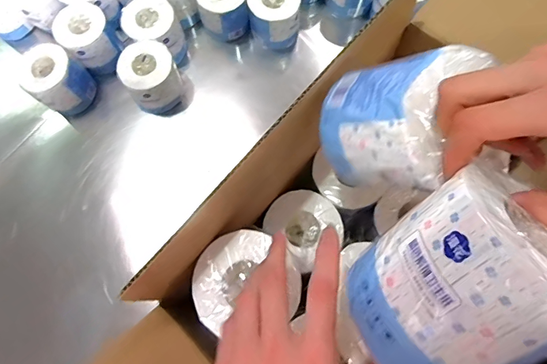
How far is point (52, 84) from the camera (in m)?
0.724
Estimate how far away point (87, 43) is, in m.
0.753
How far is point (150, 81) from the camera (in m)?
0.713
